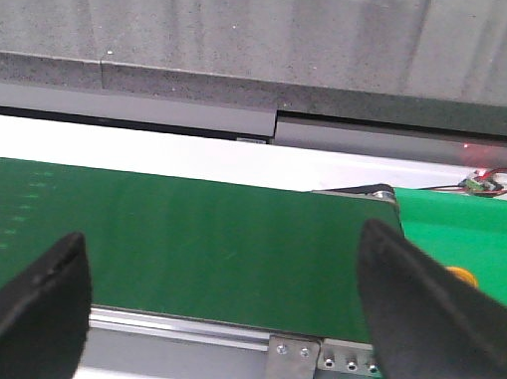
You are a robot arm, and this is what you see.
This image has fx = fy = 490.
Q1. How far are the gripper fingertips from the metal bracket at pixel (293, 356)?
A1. about 10.2 inches

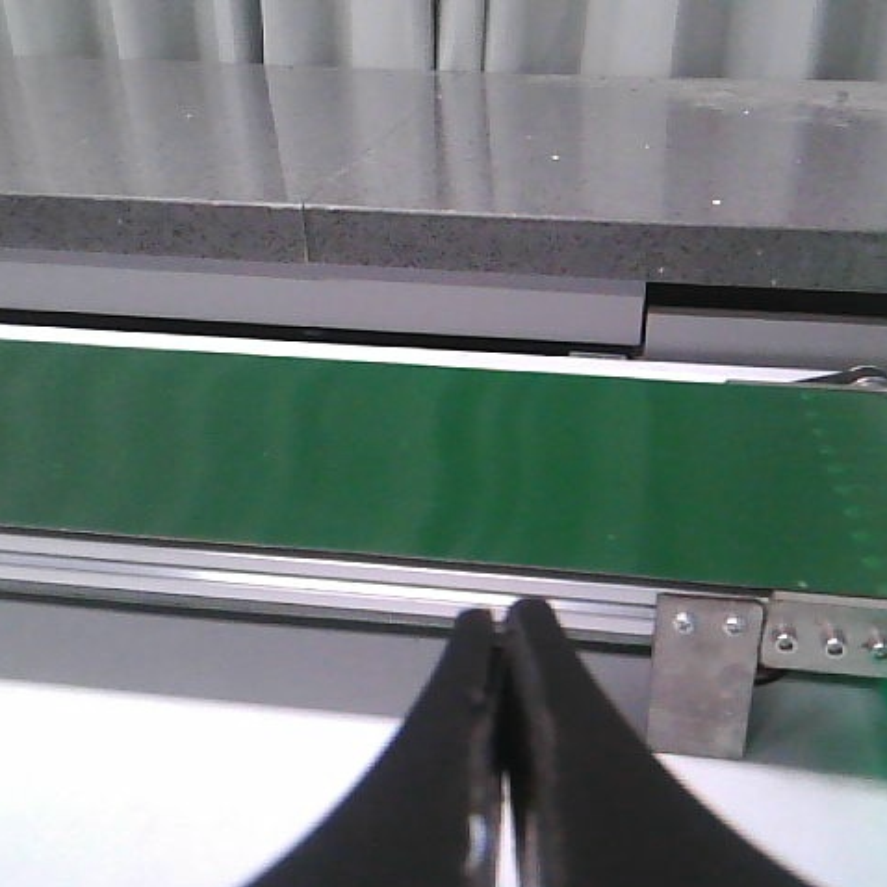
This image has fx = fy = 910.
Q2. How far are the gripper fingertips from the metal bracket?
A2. about 7.8 inches

